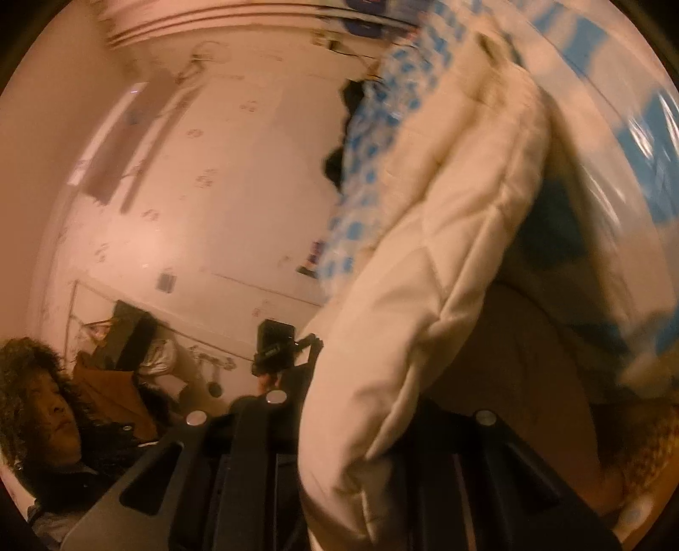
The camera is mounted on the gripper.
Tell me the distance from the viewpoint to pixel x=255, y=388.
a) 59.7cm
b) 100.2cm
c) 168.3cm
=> b) 100.2cm
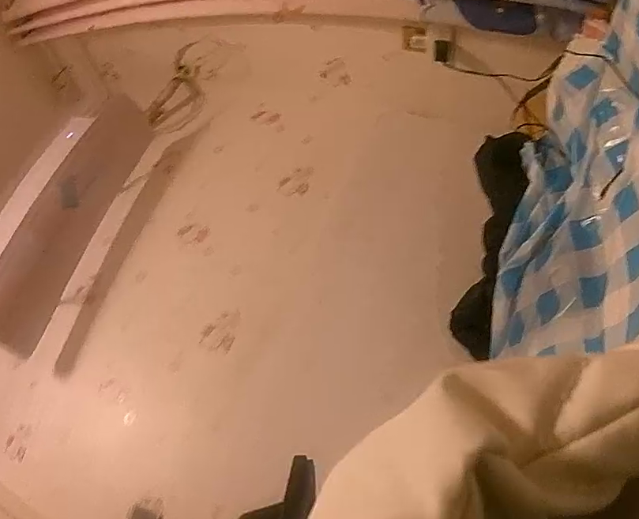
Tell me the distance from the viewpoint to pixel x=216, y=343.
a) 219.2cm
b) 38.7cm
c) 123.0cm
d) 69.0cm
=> c) 123.0cm
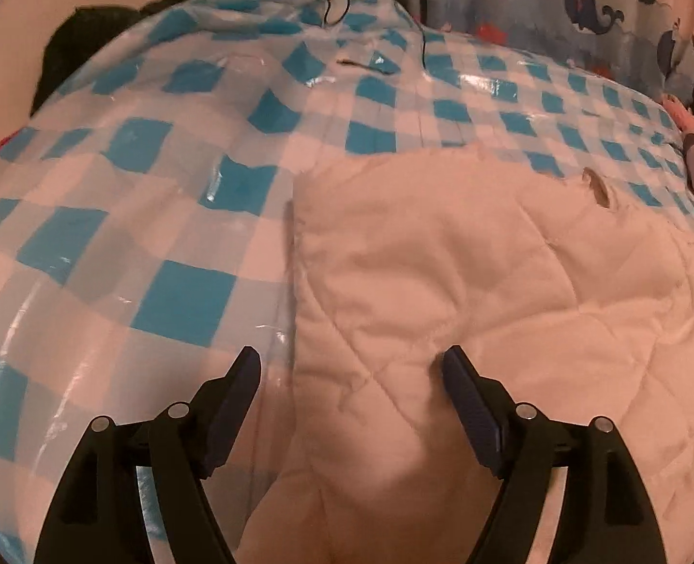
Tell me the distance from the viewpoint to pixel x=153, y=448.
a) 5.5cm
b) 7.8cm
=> a) 5.5cm
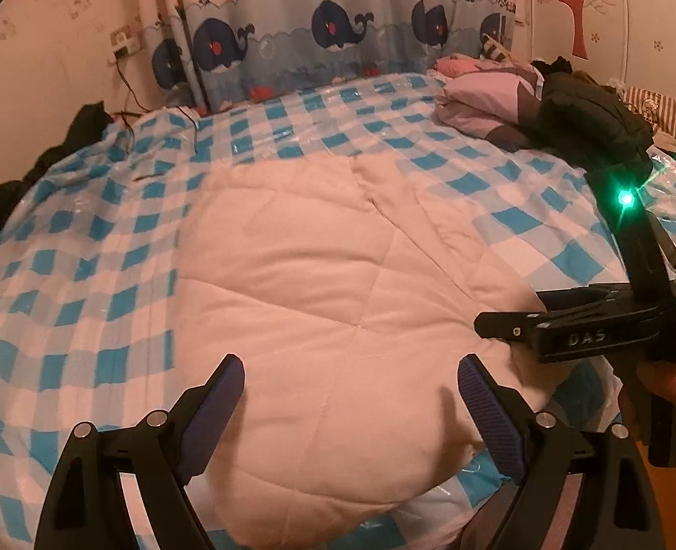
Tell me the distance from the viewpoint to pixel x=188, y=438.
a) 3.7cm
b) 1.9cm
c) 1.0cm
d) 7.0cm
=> d) 7.0cm
